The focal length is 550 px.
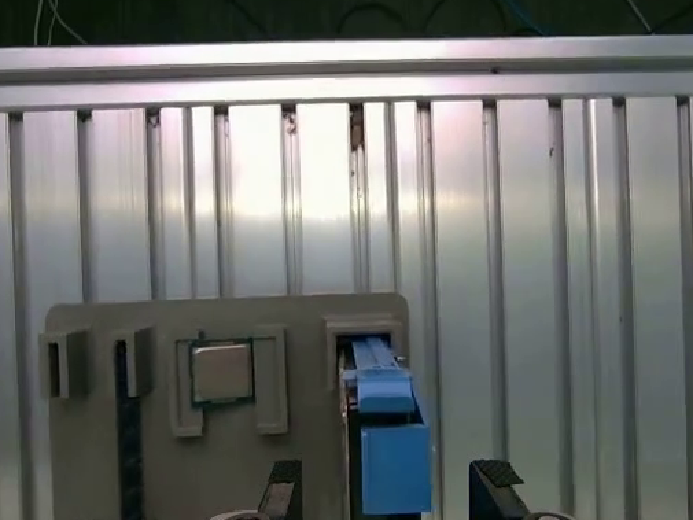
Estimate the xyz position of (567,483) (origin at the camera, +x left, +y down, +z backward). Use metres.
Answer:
(-0.134, 0.135, -0.323)

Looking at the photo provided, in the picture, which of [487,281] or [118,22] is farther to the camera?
[118,22]

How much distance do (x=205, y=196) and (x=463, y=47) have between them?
17.8 centimetres

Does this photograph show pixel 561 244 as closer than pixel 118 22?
Yes

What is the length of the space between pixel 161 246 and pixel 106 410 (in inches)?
3.90

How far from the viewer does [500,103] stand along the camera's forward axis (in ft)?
1.074

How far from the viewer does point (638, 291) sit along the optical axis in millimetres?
327

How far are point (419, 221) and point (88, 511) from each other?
0.253m

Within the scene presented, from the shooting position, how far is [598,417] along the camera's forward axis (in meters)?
0.325

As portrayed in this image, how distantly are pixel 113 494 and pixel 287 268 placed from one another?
0.532 ft

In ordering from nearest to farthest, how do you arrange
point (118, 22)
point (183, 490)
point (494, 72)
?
1. point (183, 490)
2. point (494, 72)
3. point (118, 22)

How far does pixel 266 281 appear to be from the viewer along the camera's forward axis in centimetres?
32.1

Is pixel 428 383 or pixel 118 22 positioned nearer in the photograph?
pixel 428 383

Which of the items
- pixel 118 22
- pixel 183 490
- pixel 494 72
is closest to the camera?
pixel 183 490

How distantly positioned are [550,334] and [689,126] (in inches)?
6.08

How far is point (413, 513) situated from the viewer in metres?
0.165

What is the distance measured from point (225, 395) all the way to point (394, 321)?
0.337ft

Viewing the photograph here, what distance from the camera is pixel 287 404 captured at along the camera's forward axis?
30.5 cm

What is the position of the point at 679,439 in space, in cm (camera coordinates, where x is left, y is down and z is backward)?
(-20.4, 11.0, -32.4)

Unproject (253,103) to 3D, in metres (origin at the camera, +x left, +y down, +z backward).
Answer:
(0.055, -0.093, -0.327)

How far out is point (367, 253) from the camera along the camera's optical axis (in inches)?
12.80

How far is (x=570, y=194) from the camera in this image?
1.075ft

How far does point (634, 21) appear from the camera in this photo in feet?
3.915
